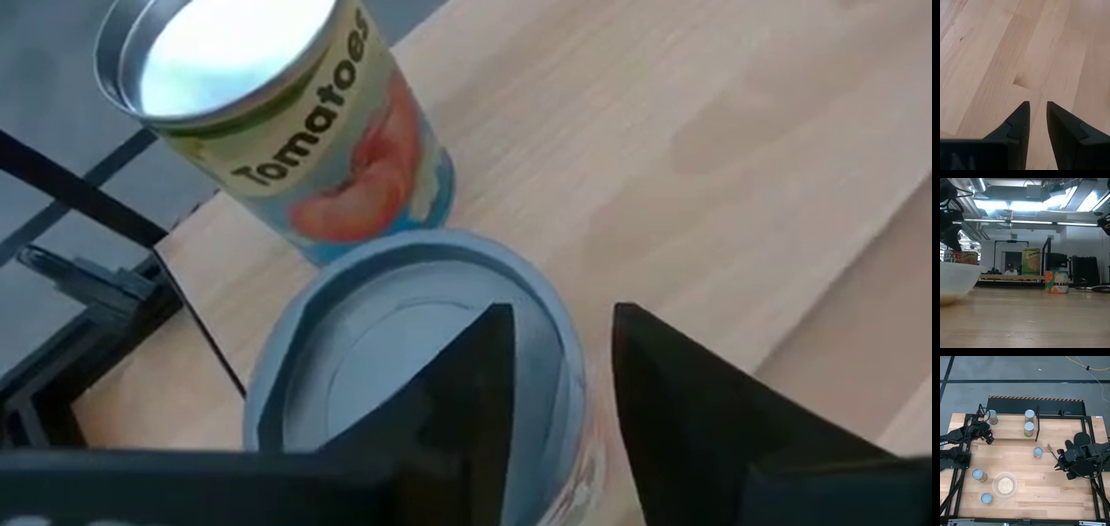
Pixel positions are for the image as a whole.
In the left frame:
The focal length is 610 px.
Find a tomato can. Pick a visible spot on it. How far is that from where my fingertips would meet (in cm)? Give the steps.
Where the fingertips would meet: at (561, 327), depth ≈ 11.0 cm
Tomato can: at (285, 85), depth ≈ 13.8 cm
Ahead = object depth - fingertip depth = 13.8 - 11.0 = 2.8 cm
Right of the fingertips ≈ -6.0 cm
Down from the fingertips ≈ -5.0 cm
Distance = √(ahead² + right² + down²) = √(2.8² + (-6.0)² + (-5.0)²) = 8.3 cm
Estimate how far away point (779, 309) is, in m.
0.181
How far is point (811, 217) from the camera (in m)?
0.195
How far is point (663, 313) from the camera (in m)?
0.191
